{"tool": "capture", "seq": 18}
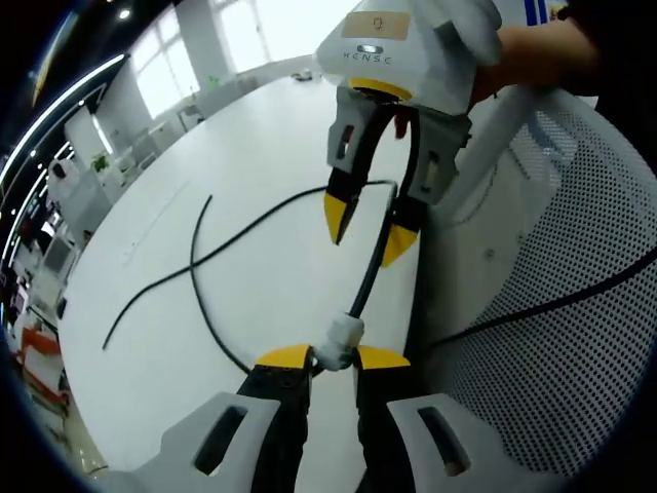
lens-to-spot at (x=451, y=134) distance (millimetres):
97
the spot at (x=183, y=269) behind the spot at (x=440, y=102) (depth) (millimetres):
227
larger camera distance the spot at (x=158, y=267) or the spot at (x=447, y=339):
spot at (x=158, y=267)
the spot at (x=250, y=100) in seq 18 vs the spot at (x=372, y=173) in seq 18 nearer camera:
spot at (x=372, y=173) in seq 18
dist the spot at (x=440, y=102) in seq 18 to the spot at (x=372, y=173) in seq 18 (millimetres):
306
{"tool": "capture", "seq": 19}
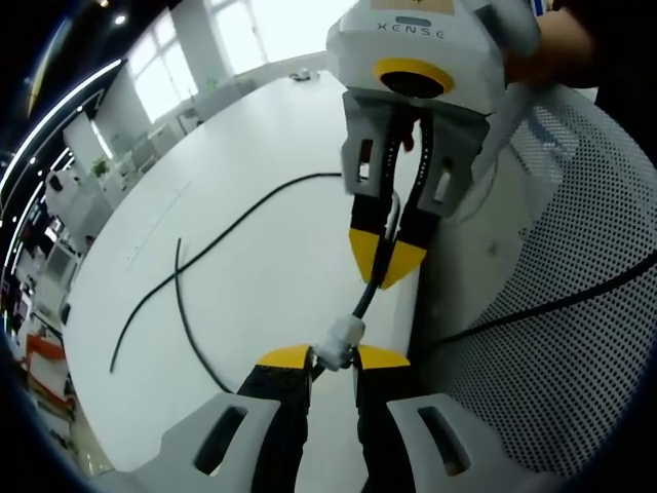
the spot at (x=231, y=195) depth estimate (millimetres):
393
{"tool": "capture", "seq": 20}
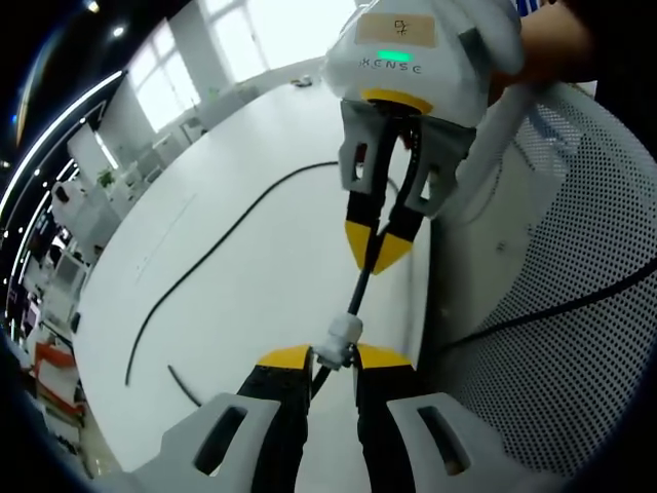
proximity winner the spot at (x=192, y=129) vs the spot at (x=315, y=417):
spot at (x=315, y=417)
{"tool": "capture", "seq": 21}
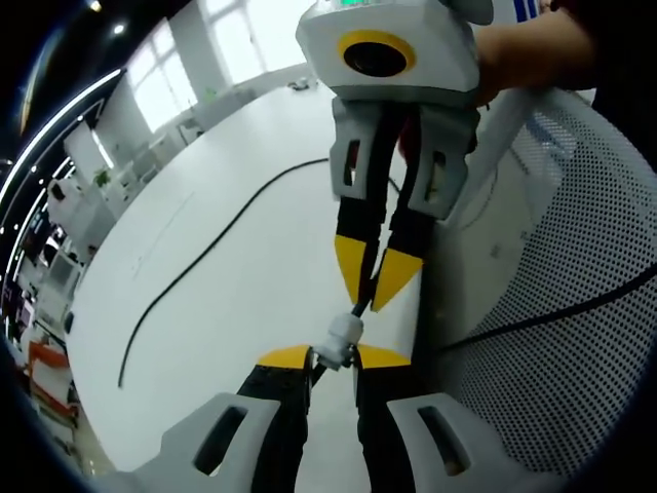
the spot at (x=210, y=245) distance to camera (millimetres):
344
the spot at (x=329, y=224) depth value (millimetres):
317
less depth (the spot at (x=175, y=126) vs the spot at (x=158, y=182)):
spot at (x=158, y=182)
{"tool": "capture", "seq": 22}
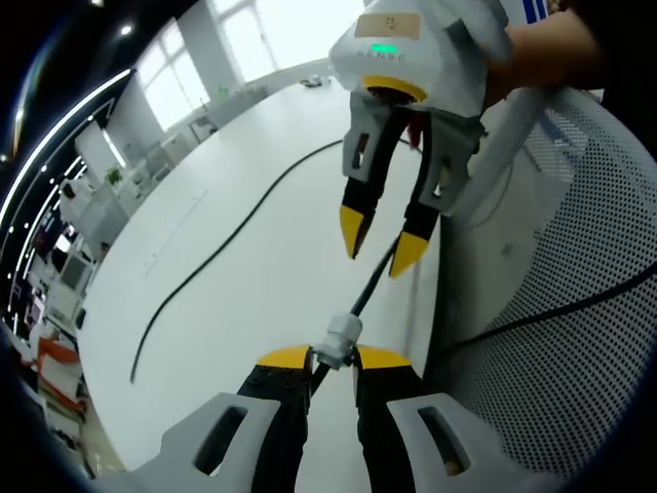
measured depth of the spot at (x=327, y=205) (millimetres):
347
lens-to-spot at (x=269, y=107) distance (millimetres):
1056
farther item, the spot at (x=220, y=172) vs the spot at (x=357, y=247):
spot at (x=220, y=172)
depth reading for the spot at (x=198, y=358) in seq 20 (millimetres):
224
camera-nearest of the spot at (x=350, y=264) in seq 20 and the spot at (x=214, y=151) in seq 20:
spot at (x=350, y=264) in seq 20
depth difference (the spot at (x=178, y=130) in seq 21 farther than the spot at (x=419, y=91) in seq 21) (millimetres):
2298
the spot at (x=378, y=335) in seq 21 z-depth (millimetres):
207
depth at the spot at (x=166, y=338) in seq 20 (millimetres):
252
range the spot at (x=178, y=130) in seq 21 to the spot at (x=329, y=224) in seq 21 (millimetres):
3615
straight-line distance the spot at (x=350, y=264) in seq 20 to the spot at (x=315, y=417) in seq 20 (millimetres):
181
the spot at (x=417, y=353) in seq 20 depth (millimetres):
183
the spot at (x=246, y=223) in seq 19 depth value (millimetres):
331
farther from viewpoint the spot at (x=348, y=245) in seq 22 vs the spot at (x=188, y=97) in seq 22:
spot at (x=188, y=97) in seq 22
